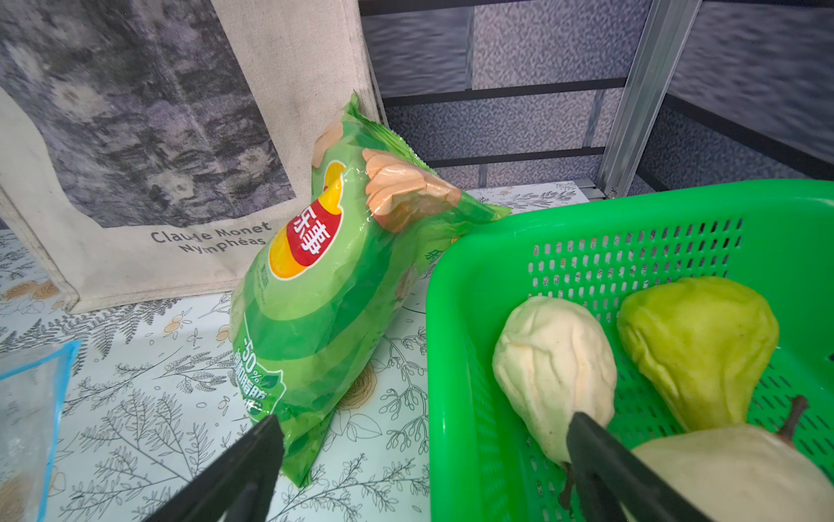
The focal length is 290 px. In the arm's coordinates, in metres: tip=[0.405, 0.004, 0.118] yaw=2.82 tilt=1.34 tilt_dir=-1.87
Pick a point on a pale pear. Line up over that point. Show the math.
Pale pear: pixel (554, 366)
Where the gripper would land: (425, 443)
Gap right in the image: about 0.063 m
Gap up in the image: about 0.040 m
Image right, in the arm's axes = (cos(yaw), sin(yaw)) = (cos(2.82), sin(2.82)) = (-0.949, 0.316)
Image up, in the arm's axes = (-sin(yaw), cos(yaw)) = (-0.316, -0.949)
Move = gap right * image right + gap up * image up = 0.063 * (-0.949, 0.316) + 0.040 * (-0.316, -0.949) = (-0.072, -0.018) m
Goal = tip + move = (0.405, 0.004) + (-0.072, -0.018) = (0.333, -0.014) m
Distance to move = sqrt((-0.072)^2 + (-0.018)^2) = 0.074 m
Already lined up (within 0.02 m)? 0.074 >= 0.02, so no
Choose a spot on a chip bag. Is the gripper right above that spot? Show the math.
Chip bag: pixel (316, 294)
Where the gripper would land: (425, 443)
Gap right in the image: about -0.057 m
Gap up in the image: about 0.065 m
Image right, in the arm's axes = (cos(yaw), sin(yaw)) = (cos(2.82), sin(2.82)) = (-0.949, 0.316)
Image up, in the arm's axes = (-sin(yaw), cos(yaw)) = (-0.316, -0.949)
Move = gap right * image right + gap up * image up = -0.057 * (-0.949, 0.316) + 0.065 * (-0.316, -0.949) = (0.034, -0.080) m
Goal = tip + move = (0.405, 0.004) + (0.034, -0.080) = (0.439, -0.076) m
Distance to move = sqrt(0.034^2 + (-0.080)^2) = 0.087 m
Lined up (within 0.02 m)? 0.087 >= 0.02, so no
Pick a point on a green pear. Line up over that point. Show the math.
Green pear: pixel (696, 348)
Where the gripper would land: (425, 443)
Gap right in the image: about 0.139 m
Gap up in the image: about 0.051 m
Image right, in the arm's axes = (cos(yaw), sin(yaw)) = (cos(2.82), sin(2.82)) = (-0.949, 0.316)
Image up, in the arm's axes = (-sin(yaw), cos(yaw)) = (-0.316, -0.949)
Move = gap right * image right + gap up * image up = 0.139 * (-0.949, 0.316) + 0.051 * (-0.316, -0.949) = (-0.148, -0.004) m
Goal = tip + move = (0.405, 0.004) + (-0.148, -0.004) = (0.257, 0.000) m
Distance to move = sqrt((-0.148)^2 + (-0.004)^2) = 0.148 m
Already lined up (within 0.02 m)? 0.148 >= 0.02, so no
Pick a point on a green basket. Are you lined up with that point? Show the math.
Green basket: pixel (586, 213)
Where the gripper would land: (425, 443)
Gap right in the image: about 0.097 m
Gap up in the image: about 0.110 m
Image right, in the arm's axes = (cos(yaw), sin(yaw)) = (cos(2.82), sin(2.82)) = (-0.949, 0.316)
Image up, in the arm's axes = (-sin(yaw), cos(yaw)) = (-0.316, -0.949)
Move = gap right * image right + gap up * image up = 0.097 * (-0.949, 0.316) + 0.110 * (-0.316, -0.949) = (-0.127, -0.074) m
Goal = tip + move = (0.405, 0.004) + (-0.127, -0.074) = (0.278, -0.070) m
Distance to move = sqrt((-0.127)^2 + (-0.074)^2) = 0.147 m
Lined up (within 0.02 m)? 0.147 >= 0.02, so no
